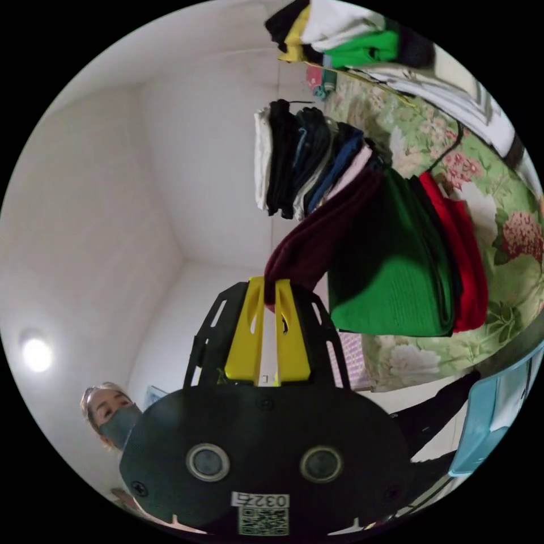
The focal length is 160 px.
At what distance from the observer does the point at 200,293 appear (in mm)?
2471

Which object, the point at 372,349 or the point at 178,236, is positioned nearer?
the point at 372,349

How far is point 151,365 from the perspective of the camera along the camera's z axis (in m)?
1.76

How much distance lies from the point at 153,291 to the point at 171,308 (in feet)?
1.35

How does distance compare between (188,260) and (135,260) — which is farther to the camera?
(188,260)

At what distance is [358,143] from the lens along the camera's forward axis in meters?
0.27

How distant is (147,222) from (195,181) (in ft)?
3.05

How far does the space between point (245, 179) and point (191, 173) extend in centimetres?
66.4

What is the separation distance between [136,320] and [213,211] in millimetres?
1992

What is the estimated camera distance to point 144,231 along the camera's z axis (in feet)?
5.77

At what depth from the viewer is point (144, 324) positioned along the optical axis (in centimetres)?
202.3

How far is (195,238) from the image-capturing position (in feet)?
7.74

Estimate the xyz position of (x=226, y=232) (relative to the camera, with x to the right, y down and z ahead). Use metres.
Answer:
(-0.646, -0.647, 2.173)

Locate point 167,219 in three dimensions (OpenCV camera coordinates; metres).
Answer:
(-1.640, -0.919, 2.114)

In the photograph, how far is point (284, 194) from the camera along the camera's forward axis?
18.39 inches

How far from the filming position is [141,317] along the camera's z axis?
6.414 ft

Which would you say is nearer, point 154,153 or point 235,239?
point 154,153

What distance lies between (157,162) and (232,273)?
2033 mm

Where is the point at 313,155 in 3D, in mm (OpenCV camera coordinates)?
(112, -326, 348)

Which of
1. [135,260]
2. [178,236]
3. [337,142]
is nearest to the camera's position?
[337,142]

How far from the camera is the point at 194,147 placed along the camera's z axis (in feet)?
4.06

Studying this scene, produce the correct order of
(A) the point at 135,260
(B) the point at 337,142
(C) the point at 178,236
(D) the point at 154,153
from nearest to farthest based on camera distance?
(B) the point at 337,142
(D) the point at 154,153
(A) the point at 135,260
(C) the point at 178,236

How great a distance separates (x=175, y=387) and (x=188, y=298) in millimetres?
1385
